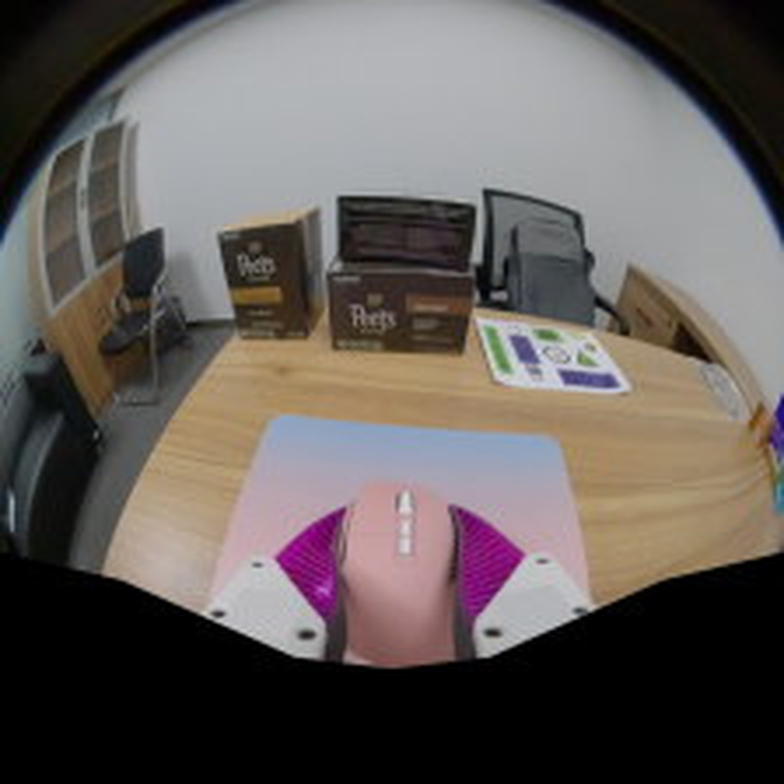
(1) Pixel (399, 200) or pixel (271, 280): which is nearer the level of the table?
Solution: Pixel (271, 280)
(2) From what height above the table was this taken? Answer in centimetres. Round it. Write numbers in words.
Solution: Twenty centimetres
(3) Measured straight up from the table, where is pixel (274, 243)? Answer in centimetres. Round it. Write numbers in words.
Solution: Thirteen centimetres
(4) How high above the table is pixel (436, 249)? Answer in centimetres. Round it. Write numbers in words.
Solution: Twelve centimetres
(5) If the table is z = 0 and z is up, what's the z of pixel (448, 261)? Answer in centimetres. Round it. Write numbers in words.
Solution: Eleven centimetres
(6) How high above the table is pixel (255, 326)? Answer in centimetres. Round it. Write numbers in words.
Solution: Two centimetres
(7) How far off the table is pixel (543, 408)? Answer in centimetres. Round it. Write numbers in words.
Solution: Zero centimetres
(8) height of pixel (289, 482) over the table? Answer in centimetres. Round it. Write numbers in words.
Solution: Zero centimetres
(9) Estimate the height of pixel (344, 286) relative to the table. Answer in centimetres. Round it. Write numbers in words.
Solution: Eight centimetres
